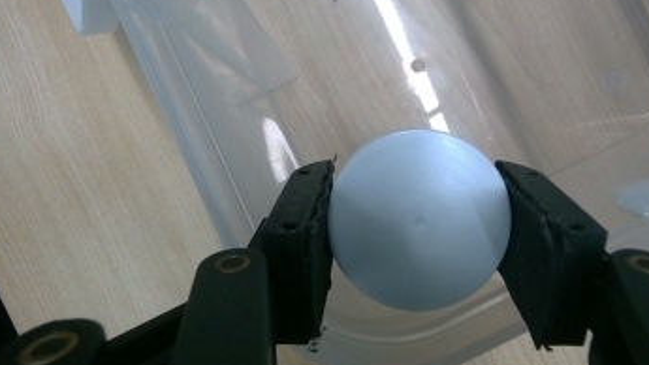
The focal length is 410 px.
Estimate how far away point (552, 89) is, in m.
0.187
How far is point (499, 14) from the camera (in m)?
0.187
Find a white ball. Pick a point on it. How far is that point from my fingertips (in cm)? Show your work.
Where the fingertips would meet: at (409, 198), depth ~ 11.2 cm
White ball: at (414, 217), depth ~ 8.5 cm
Ahead = object depth - fingertip depth = 8.5 - 11.2 = -2.7 cm
Right of the fingertips ~ -0.1 cm
Down from the fingertips ~ 0.2 cm
Total distance = sqrt(ahead**2 + right**2 + down**2) = sqrt((-2.7)**2 + (-0.1)**2 + 0.2**2) = 2.7 cm
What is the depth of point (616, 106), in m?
0.188
